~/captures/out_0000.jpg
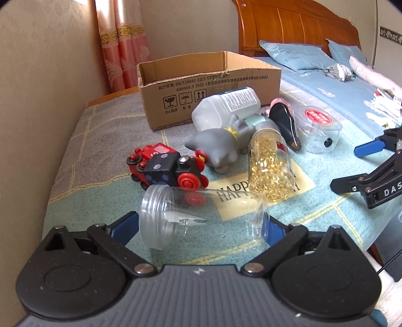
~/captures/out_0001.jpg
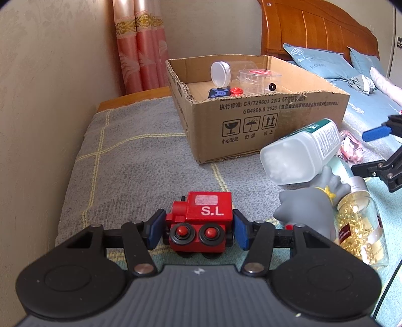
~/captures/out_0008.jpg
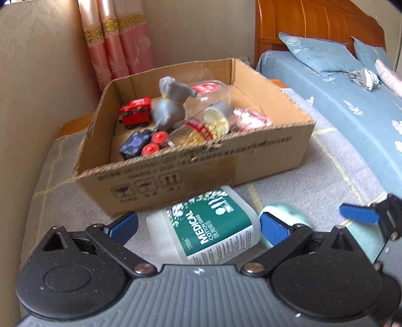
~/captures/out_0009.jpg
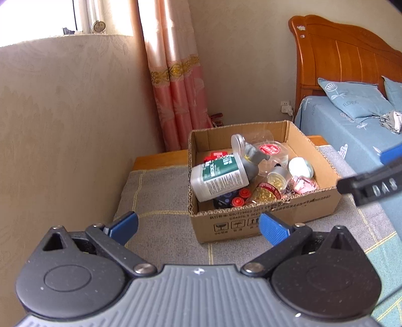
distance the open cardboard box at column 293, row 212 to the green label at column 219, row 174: 12.7 centimeters
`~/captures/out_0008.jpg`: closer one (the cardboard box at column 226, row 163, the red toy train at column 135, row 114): the cardboard box
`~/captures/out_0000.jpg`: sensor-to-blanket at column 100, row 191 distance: 20.5 centimeters
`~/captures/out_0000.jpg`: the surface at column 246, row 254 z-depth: 14.3 centimeters
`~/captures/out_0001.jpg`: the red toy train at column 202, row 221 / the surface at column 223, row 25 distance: 139.8 centimeters
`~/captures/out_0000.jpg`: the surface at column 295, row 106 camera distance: 33.3 centimeters
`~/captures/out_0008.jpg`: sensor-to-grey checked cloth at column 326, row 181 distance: 21.0 centimeters
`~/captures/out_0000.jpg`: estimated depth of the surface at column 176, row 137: 27.3 centimeters
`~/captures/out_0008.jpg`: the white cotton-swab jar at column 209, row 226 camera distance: 13.1 centimeters
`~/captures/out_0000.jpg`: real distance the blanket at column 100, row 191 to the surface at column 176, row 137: 13.2 centimeters
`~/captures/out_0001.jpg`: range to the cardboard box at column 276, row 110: 18.7 centimeters
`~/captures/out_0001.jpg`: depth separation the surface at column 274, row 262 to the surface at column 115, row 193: 5.5 centimeters
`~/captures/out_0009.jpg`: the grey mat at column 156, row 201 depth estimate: 36.1 centimeters
